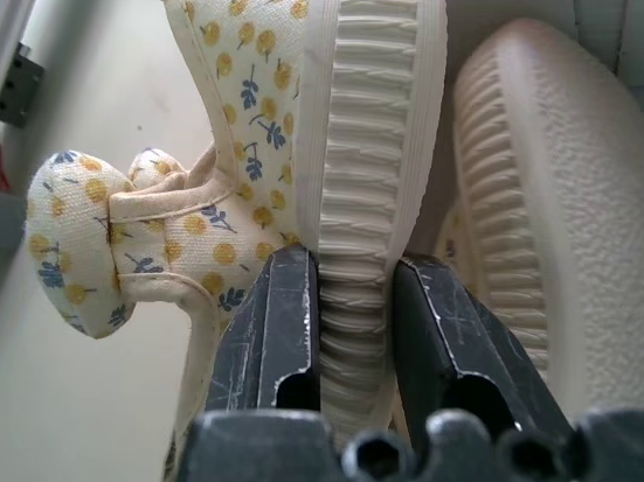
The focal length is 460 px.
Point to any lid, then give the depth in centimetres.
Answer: Not in this picture
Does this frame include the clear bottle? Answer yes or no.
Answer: No
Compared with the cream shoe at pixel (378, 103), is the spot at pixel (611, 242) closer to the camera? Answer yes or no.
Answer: No
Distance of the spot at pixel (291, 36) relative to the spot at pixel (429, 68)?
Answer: 3.5 cm
